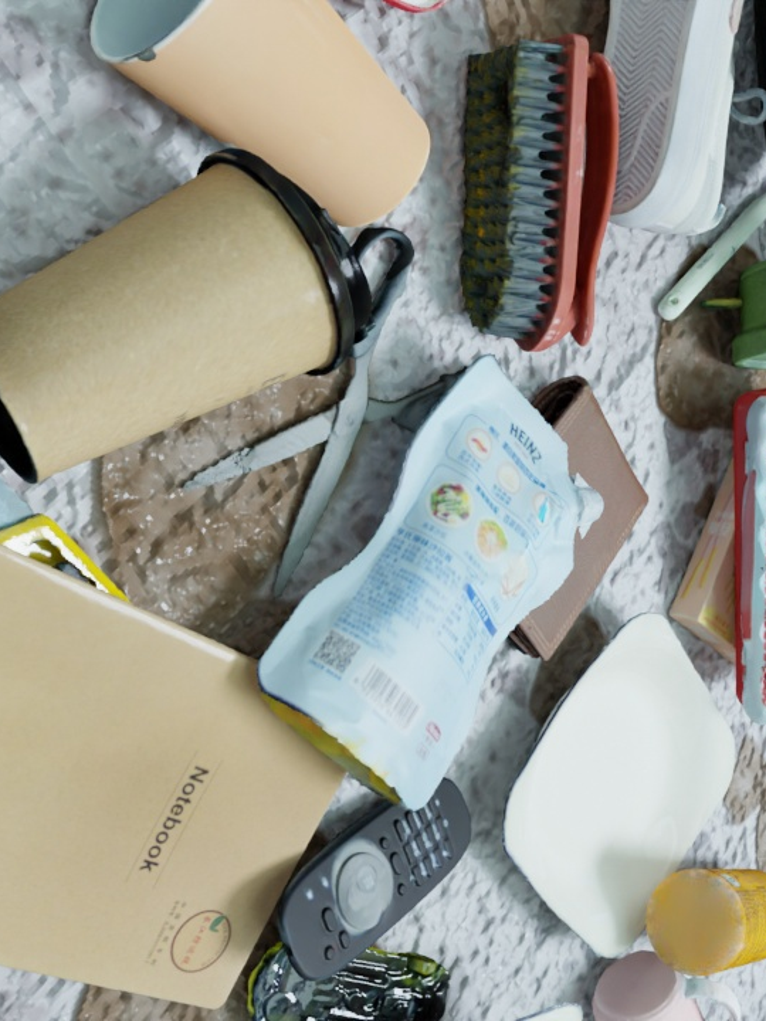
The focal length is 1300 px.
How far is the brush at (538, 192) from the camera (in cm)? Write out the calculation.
Edges: (545, 39), (535, 350)
Actual size parallel to the image plane: about 15.0 cm
Size in pixels = sqrt((545 - 535)^2 + (350 - 39)^2) = 311 px
Depth = focal length * actual size / size in pixels = 1300 * 15.0 / 311 = 62.7 cm
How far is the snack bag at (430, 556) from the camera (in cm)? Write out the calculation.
Edges: (551, 426), (323, 754)
Actual size parallel to the image plane: about 18.2 cm
Size in pixels = sqrt((551 - 323)^2 + (754 - 426)^2) = 399 px
Depth = focal length * actual size / size in pixels = 1300 * 18.2 / 399 = 59.3 cm
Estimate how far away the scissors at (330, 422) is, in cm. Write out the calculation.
Edges: (388, 229), (201, 488)
Actual size parallel to the image plane: about 14.6 cm
Size in pixels = sqrt((388 - 201)^2 + (488 - 229)^2) = 319 px
Depth = focal length * actual size / size in pixels = 1300 * 14.6 / 319 = 59.5 cm
